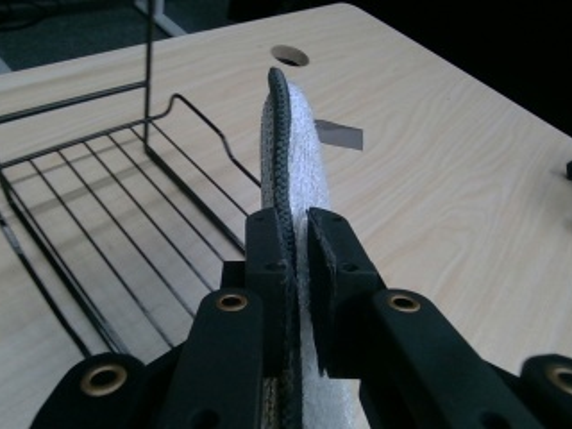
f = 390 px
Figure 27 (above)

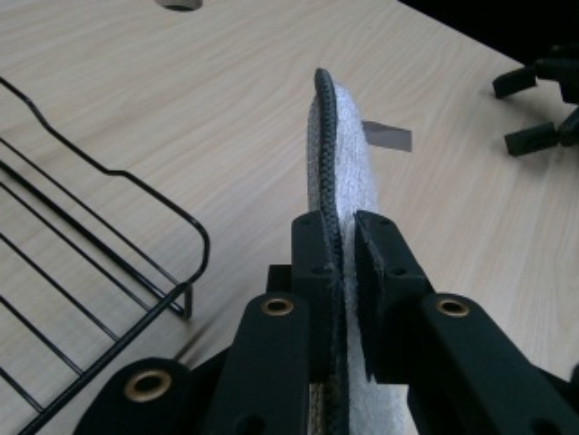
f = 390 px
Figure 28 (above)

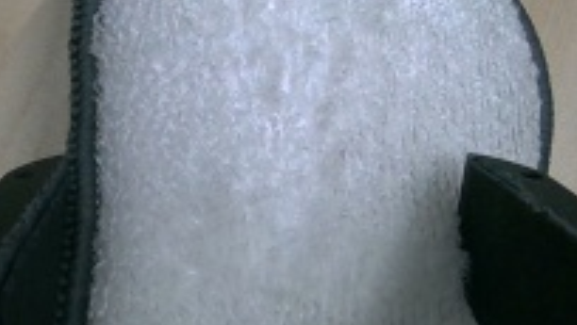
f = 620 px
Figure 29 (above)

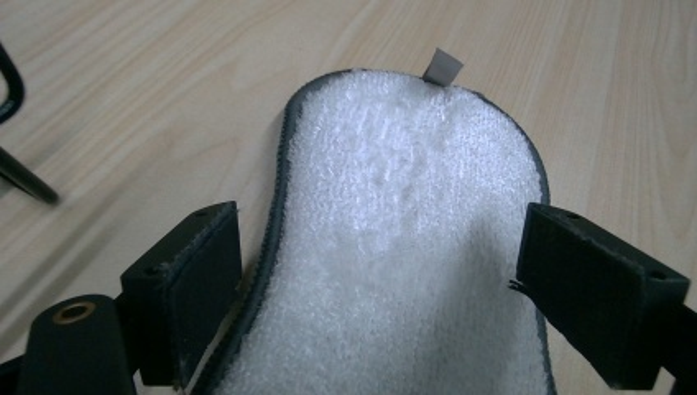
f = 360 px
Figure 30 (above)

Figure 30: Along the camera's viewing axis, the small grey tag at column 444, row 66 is 136 mm out.
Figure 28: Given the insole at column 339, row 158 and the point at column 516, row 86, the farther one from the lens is the point at column 516, row 86.
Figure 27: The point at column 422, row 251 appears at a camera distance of 330 mm.
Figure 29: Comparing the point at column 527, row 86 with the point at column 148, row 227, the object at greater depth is the point at column 527, row 86.
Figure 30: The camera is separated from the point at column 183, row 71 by 139 mm.
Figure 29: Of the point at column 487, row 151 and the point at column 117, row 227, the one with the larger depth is the point at column 487, row 151.
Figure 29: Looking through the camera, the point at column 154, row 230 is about 88 mm away.
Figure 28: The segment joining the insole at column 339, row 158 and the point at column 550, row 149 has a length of 362 mm.
